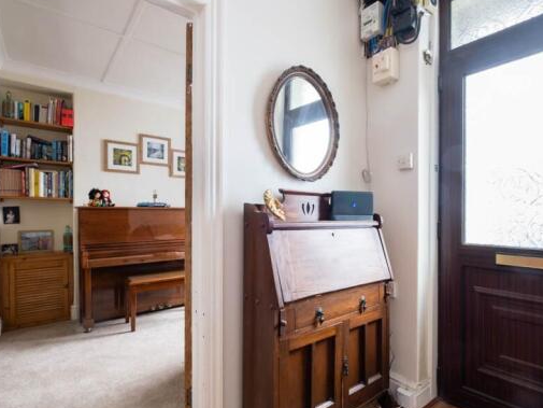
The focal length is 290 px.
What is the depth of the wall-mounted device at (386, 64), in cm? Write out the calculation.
Edge pixels: (386, 48), (386, 85)
Physical span ≈ 22.4 cm
Span in the image = 85 − 48 = 37 px
Distance = focal length × physical span ÷ span in the image = 290 × 22.4 ÷ 37 = 175.6 cm
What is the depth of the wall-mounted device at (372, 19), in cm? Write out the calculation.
Edge pixels: (371, 3), (371, 38)
Physical span ≈ 21.6 cm
Span in the image = 38 − 3 = 35 px
Distance = focal length × physical span ÷ span in the image = 290 × 21.6 ÷ 35 = 179.0 cm
